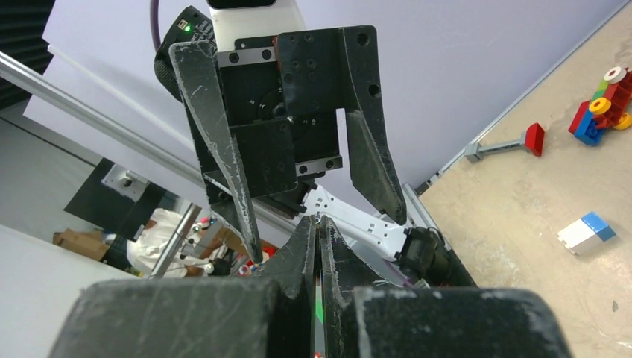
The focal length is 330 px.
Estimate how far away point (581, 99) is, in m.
0.632
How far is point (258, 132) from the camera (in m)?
0.206
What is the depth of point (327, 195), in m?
0.603
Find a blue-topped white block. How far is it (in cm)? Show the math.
Location: (589, 231)
Edges: (577, 220), (593, 247)
Size in the image = √((593 - 577)² + (247 - 220)²) = 31 px
Physical size ≈ 4.5 cm
Distance = focal length × physical size / size in the image = 330 × 4.5 / 31 = 47.9 cm
